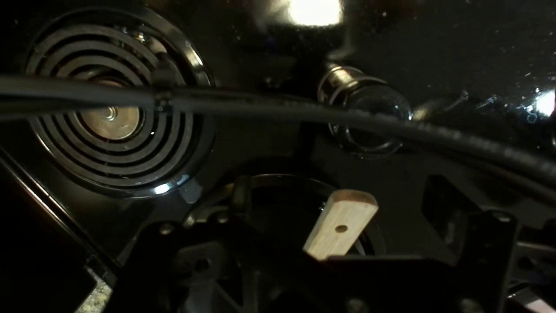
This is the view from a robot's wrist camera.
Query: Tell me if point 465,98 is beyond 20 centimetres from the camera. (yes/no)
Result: yes
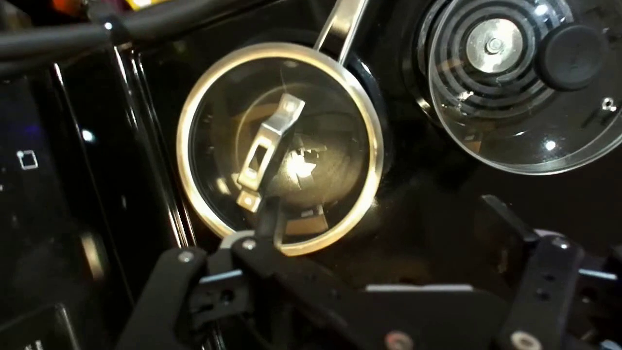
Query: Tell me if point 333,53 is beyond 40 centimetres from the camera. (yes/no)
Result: no
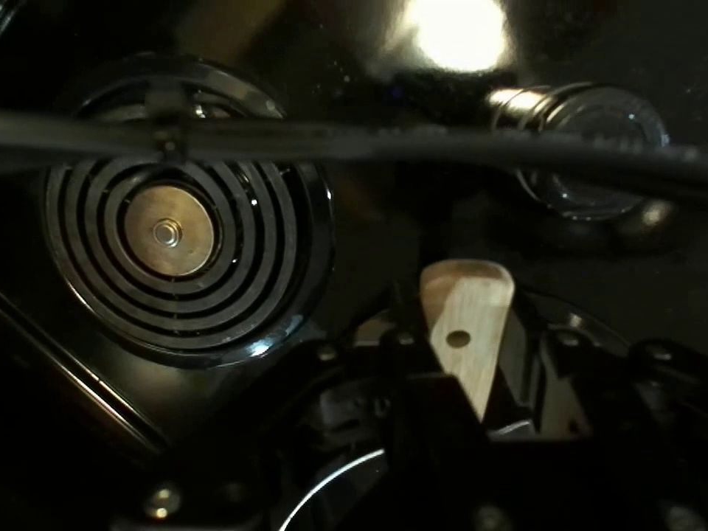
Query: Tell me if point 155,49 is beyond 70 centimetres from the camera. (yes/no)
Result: no
